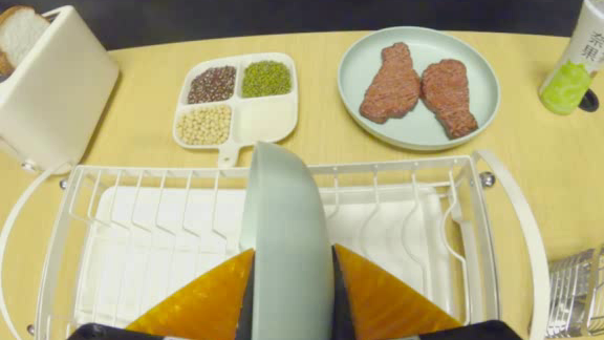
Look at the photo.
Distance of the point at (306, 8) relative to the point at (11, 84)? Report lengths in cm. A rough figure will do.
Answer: Around 49 centimeters.
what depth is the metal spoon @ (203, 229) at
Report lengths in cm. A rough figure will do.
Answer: This image doesn't seem to have a metal spoon in it.
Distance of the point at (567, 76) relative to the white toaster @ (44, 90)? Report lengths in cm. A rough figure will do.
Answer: I'd say 64 centimeters.
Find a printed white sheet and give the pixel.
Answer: The camera can't see the printed white sheet from here.
